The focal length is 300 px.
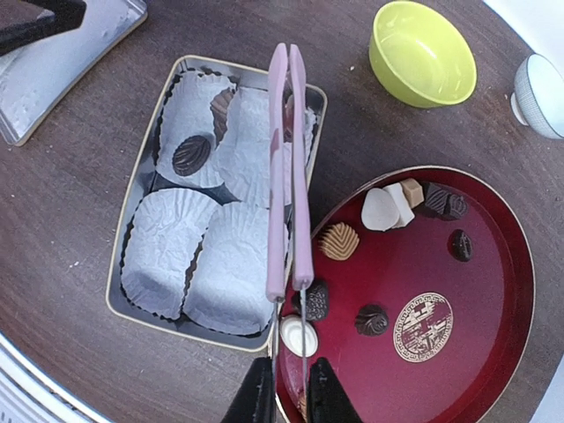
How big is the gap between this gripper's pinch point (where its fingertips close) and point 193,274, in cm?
14.8

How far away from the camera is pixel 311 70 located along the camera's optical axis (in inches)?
10.10

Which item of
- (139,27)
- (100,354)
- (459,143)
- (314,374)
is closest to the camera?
(314,374)

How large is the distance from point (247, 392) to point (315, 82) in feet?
0.824

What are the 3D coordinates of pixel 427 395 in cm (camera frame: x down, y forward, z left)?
(19.5, 24.8, -14.8)

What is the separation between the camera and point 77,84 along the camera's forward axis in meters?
0.222

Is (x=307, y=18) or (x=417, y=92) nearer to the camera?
(x=417, y=92)

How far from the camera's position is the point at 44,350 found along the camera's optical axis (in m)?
0.198

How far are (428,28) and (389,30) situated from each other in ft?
0.142

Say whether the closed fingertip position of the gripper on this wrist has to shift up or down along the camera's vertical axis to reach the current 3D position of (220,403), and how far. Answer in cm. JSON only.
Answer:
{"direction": "down", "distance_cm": 11.6}

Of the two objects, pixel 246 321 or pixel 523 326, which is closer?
pixel 246 321

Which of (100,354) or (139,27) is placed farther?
(139,27)

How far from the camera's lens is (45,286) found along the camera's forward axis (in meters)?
0.204

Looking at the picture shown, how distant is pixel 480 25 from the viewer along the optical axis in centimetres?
30.5

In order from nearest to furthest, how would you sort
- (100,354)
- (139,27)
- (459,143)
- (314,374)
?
1. (314,374)
2. (100,354)
3. (139,27)
4. (459,143)

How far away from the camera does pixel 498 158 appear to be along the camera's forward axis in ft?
0.935

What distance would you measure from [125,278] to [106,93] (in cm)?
16.7

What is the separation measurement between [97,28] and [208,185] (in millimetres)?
217

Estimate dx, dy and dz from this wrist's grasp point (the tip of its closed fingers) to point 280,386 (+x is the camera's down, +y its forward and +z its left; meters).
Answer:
(0.091, 0.125, 0.006)

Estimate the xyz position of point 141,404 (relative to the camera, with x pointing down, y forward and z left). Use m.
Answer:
(0.176, 0.209, 0.131)

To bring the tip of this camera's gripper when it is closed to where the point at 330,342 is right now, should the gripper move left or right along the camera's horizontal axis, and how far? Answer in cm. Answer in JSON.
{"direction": "right", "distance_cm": 3.6}

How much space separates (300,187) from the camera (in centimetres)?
10.8

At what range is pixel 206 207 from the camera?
222 mm

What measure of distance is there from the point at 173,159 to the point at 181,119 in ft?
0.118

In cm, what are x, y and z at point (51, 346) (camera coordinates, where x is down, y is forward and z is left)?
(12.9, 20.0, 22.1)

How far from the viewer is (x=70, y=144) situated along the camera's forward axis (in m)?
0.218

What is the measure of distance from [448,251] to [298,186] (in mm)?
223
